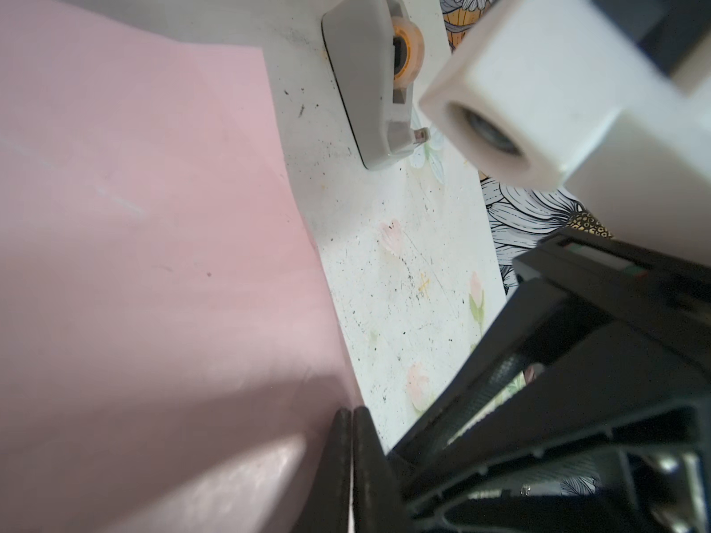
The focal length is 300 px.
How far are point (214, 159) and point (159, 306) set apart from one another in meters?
0.036

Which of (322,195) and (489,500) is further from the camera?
(322,195)

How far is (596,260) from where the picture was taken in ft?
0.314

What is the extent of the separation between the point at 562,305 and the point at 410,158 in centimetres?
25.6

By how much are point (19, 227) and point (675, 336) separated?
126 mm

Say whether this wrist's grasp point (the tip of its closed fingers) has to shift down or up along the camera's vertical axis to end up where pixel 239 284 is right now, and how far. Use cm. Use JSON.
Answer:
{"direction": "up", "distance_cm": 4.4}

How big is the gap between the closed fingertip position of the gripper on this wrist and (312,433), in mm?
13

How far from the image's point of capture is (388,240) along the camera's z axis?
27.0 cm

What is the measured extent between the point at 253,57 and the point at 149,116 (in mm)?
38

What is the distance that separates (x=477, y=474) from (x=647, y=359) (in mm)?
47

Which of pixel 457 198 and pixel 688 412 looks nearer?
pixel 688 412

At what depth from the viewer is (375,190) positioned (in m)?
0.262

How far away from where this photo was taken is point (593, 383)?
0.069 meters

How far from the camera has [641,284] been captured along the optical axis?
8.1 centimetres

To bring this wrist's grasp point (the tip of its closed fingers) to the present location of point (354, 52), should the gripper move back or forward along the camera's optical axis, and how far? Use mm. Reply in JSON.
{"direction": "forward", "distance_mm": 127}

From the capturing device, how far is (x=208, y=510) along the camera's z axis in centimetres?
6.8

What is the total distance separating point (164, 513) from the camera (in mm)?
62

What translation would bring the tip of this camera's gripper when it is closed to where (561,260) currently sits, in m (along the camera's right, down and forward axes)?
(0.072, -0.050, 0.007)

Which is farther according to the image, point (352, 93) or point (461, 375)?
point (352, 93)

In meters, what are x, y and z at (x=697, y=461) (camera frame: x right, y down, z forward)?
(0.069, 0.037, 0.062)

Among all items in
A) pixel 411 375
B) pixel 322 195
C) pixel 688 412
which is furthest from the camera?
pixel 411 375

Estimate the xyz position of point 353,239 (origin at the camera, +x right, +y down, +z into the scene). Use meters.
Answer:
(-0.002, -0.021, 0.234)

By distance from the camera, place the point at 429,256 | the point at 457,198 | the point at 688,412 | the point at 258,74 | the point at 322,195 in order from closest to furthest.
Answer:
the point at 688,412 → the point at 258,74 → the point at 322,195 → the point at 429,256 → the point at 457,198

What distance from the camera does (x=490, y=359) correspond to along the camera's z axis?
3.76 inches

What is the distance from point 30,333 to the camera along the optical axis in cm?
4.9

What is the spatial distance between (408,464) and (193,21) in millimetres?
216

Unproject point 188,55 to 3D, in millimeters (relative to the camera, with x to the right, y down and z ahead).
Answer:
(-43, -51, 76)
